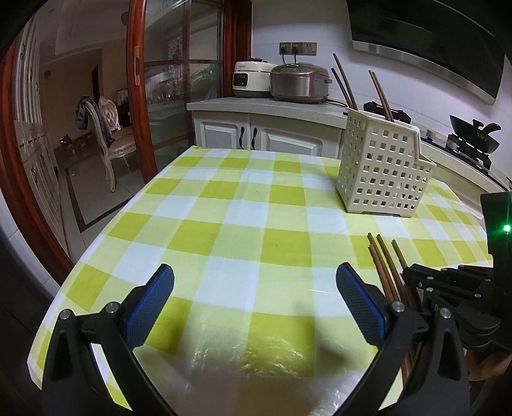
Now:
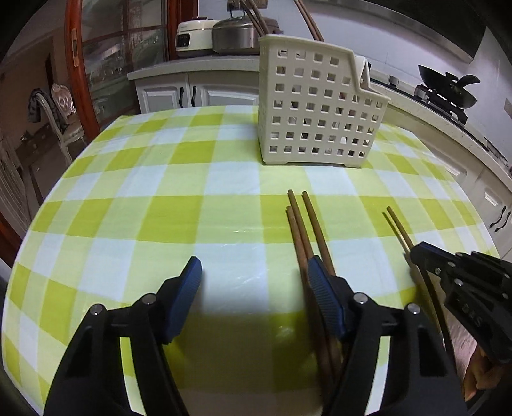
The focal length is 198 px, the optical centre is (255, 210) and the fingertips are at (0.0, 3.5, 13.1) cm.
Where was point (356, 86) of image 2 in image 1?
[416, 157]
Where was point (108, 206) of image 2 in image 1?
[218, 230]
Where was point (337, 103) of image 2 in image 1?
[402, 169]
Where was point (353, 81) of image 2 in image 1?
[414, 153]
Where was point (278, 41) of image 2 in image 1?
[373, 121]
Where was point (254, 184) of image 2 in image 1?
[343, 227]
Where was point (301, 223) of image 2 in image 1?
[381, 256]
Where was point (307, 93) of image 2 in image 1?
[385, 161]
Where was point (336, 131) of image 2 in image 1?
[399, 189]
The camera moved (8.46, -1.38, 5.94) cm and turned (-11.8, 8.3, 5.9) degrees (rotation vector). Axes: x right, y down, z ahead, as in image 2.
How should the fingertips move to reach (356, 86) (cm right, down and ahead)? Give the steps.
Match in image 1: (416, 157)
Lens distortion: too large to triangulate
Estimated depth ≈ 15.4 cm
Right of the camera ≈ 10.4 cm
Down from the camera ≈ -12.7 cm
Offset = (right, down, depth) - fingertips = (10.4, -12.7, 15.4) - (0.0, 3.5, 13.1) = (10.4, -16.2, 2.3) cm
Would closing now pinch that exact spot? no
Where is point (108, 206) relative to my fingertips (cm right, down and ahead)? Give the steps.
Match in image 1: (218, 230)
Lens distortion: too large to triangulate
Estimated depth ≈ 18.1 cm
Right of the camera ≈ -16.8 cm
Down from the camera ≈ -0.5 cm
Offset = (right, down, depth) - fingertips = (-16.8, -0.5, 18.1) - (0.0, 3.5, 13.1) = (-16.8, -4.0, 5.0) cm
Would closing now pinch that exact spot? no
